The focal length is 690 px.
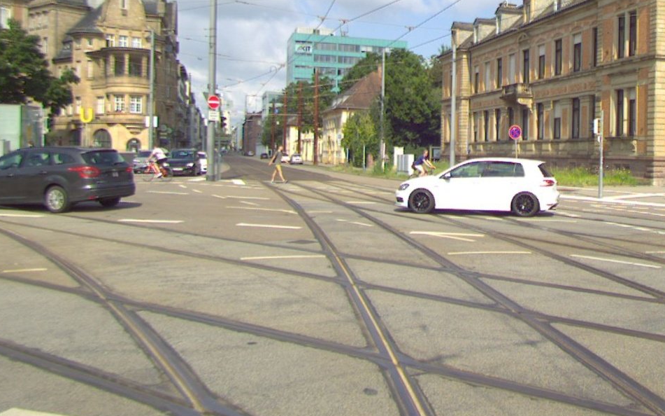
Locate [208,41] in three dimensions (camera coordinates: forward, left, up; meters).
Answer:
(33.44, 5.62, 7.47)

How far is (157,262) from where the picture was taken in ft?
30.7

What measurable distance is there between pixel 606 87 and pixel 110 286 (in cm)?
3561

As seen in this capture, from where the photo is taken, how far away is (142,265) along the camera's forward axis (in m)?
9.20

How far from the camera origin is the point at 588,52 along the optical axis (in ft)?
135

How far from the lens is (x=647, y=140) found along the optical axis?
34038 mm

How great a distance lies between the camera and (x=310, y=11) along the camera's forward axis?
21.3 metres

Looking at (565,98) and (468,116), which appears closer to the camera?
(565,98)

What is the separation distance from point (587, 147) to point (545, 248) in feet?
110

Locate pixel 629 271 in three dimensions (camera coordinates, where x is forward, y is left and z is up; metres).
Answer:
(8.38, -3.76, -0.79)

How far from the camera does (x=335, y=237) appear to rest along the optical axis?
12113 millimetres

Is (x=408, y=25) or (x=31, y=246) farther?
(x=408, y=25)

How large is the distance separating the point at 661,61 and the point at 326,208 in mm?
23468

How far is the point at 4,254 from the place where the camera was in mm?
10217

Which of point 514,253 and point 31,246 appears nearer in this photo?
point 514,253

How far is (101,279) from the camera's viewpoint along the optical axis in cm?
843

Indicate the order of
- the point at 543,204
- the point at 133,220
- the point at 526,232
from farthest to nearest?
the point at 543,204, the point at 133,220, the point at 526,232

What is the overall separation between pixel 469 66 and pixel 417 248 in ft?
177

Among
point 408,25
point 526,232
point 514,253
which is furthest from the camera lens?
point 408,25

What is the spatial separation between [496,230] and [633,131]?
2655cm

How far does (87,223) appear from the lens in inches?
566

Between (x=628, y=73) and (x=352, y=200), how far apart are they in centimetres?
2205

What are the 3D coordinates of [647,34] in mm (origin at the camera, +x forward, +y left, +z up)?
(33706, -16396, 8675)
